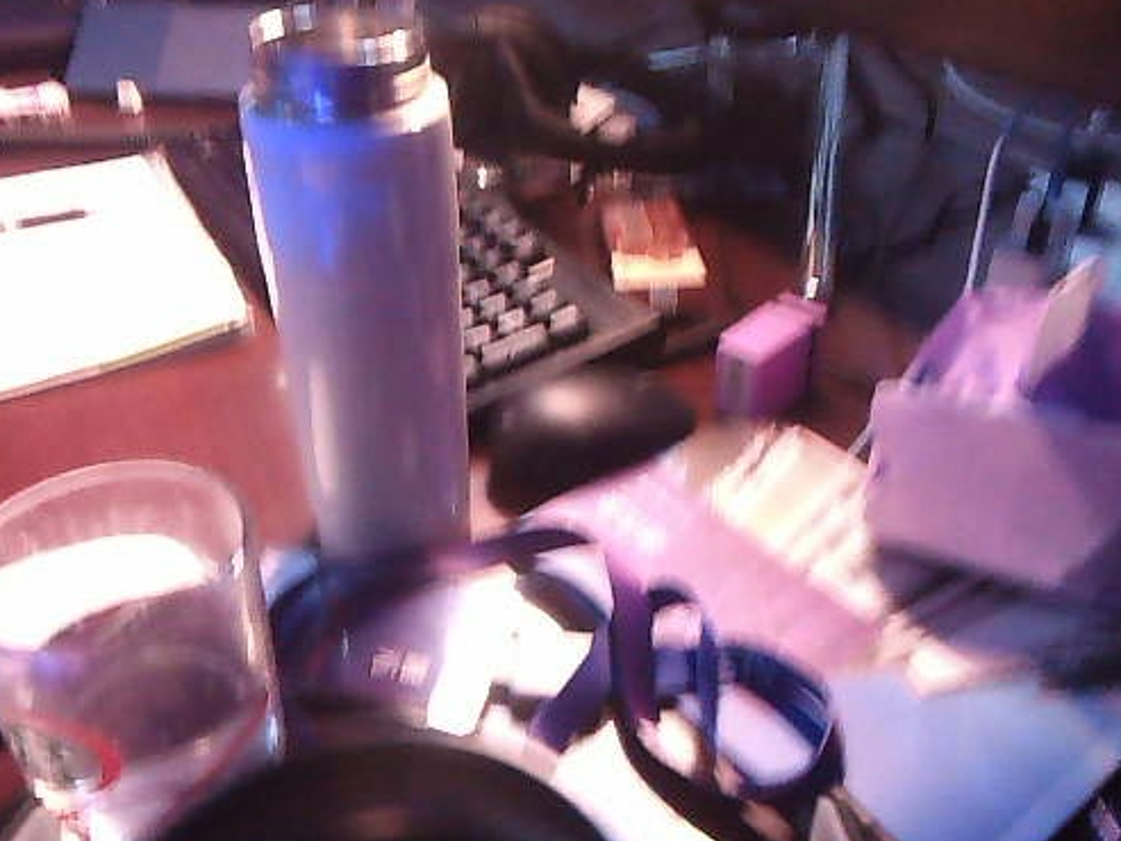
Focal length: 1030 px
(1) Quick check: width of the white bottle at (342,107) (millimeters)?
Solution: 64 mm
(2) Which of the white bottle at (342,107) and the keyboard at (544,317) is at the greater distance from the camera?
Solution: the keyboard
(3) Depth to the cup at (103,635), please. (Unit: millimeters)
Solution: 252 mm
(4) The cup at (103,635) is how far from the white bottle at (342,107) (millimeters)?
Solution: 164 mm
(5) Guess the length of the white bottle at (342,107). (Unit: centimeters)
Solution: 19.4 cm
